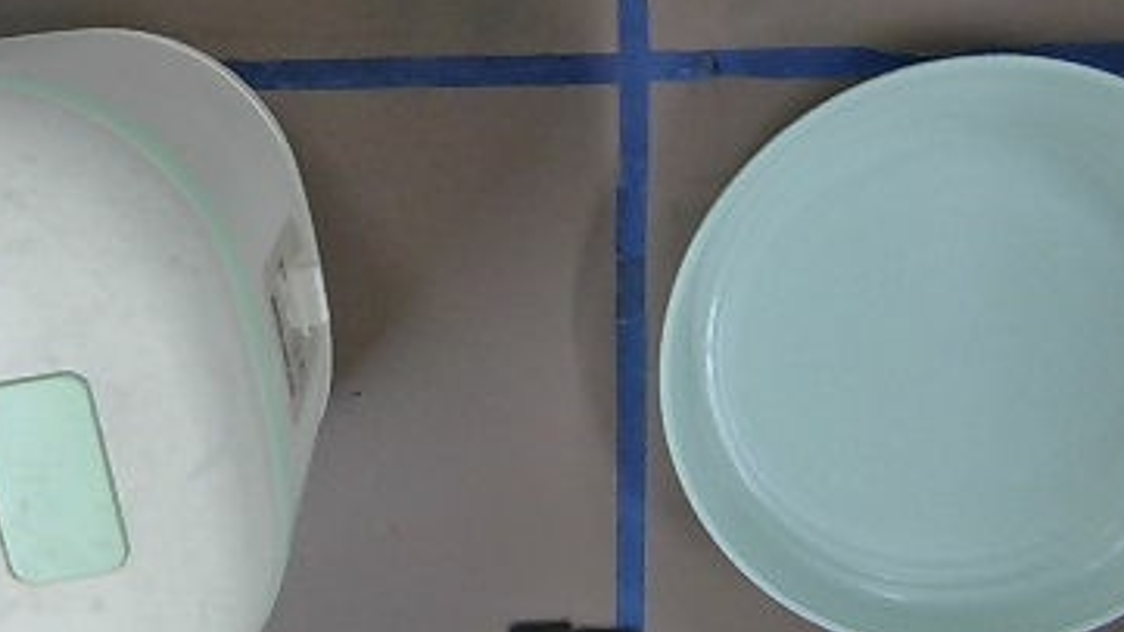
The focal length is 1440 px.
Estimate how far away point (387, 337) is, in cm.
48.5
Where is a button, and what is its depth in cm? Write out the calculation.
Location: (42, 456)
Endpoints: (24, 382), (73, 579)
Apparent size = sqrt((73 - 24)^2 + (579 - 382)^2) = 203 px
True size: about 4.4 cm
Distance = focal length * true size / apparent size = 1440 * 4.4 / 203 = 31.2 cm
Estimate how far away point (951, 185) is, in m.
0.460
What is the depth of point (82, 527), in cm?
30.1
